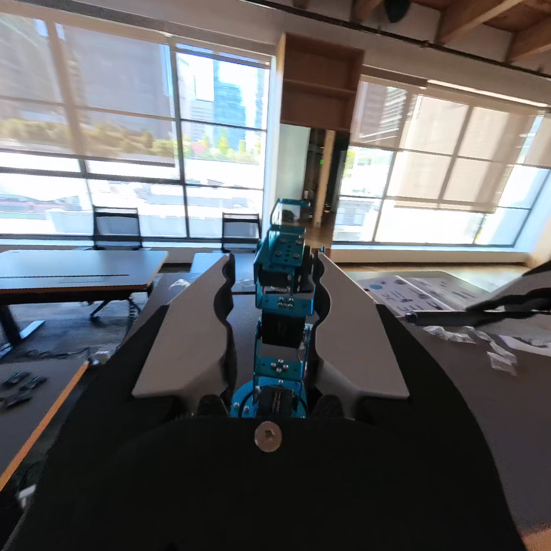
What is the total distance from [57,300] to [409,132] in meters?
4.83

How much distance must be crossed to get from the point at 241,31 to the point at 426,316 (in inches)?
145.70

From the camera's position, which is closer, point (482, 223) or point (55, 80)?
point (55, 80)

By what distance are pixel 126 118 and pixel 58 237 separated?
6.232ft

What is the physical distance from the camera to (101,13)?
234.6cm

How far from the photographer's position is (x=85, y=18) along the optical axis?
243.3 cm

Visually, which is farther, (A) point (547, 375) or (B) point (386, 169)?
(B) point (386, 169)

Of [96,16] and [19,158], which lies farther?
[19,158]

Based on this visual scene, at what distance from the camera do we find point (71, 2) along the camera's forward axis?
2266 mm

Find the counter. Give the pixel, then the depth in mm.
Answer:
(477,402), 419 mm

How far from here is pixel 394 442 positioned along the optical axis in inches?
1.94

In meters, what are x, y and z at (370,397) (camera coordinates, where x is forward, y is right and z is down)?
(0.062, 0.025, 0.032)

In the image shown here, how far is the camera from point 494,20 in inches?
117.74

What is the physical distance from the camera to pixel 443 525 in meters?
0.04

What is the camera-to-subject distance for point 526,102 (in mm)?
3726

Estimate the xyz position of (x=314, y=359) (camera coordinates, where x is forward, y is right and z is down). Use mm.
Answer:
(74, 13, 27)

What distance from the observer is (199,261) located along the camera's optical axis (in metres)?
2.05
